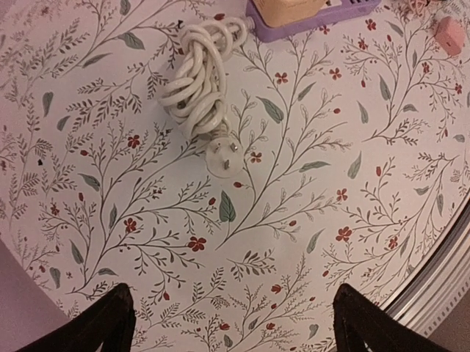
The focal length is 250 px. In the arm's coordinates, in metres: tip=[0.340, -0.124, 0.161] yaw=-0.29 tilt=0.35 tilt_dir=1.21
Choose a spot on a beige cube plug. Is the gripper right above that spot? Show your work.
Beige cube plug: at (277, 12)
Where the gripper would land: (230, 210)
Gap right in the image: about 0.039 m
Gap up in the image: about 0.177 m
Image right, in the arm's axes = (cos(yaw), sin(yaw)) = (cos(-0.29), sin(-0.29)) = (0.958, -0.286)
Image up, in the arm's axes = (-sin(yaw), cos(yaw)) = (0.286, 0.958)
Move = gap right * image right + gap up * image up = 0.039 * (0.958, -0.286) + 0.177 * (0.286, 0.958) = (0.088, 0.158) m
Target = tip + move = (0.340, -0.124) + (0.088, 0.158) = (0.428, 0.034) m
Length of the move = sqrt(0.088^2 + 0.158^2) = 0.181 m
Lined up (within 0.02 m)? 0.181 >= 0.02, so no
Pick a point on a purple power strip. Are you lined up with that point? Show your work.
Purple power strip: at (283, 32)
Where the gripper would land: (230, 210)
Gap right in the image: about 0.054 m
Gap up in the image: about 0.183 m
Image right, in the arm's axes = (cos(yaw), sin(yaw)) = (cos(-0.29), sin(-0.29)) = (0.958, -0.286)
Image up, in the arm's axes = (-sin(yaw), cos(yaw)) = (0.286, 0.958)
Move = gap right * image right + gap up * image up = 0.054 * (0.958, -0.286) + 0.183 * (0.286, 0.958) = (0.104, 0.160) m
Target = tip + move = (0.340, -0.124) + (0.104, 0.160) = (0.444, 0.036) m
Length of the move = sqrt(0.104^2 + 0.160^2) = 0.191 m
Lined up (within 0.02 m)? 0.191 >= 0.02, so no
